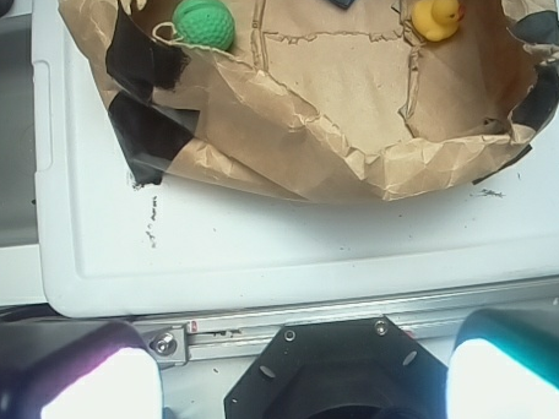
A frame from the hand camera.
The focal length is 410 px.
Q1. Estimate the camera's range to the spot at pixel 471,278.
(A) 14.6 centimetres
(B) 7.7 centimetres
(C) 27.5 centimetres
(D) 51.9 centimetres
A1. C

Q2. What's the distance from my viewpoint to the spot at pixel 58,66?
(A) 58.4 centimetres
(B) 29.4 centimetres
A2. B

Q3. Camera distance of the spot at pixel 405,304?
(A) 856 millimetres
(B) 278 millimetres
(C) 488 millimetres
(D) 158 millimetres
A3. B

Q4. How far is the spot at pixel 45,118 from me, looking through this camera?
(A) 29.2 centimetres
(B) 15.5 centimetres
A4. A

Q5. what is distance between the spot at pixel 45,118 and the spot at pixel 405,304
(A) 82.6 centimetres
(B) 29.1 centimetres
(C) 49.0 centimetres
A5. B

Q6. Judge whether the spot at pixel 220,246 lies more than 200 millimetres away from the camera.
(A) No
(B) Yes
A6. B

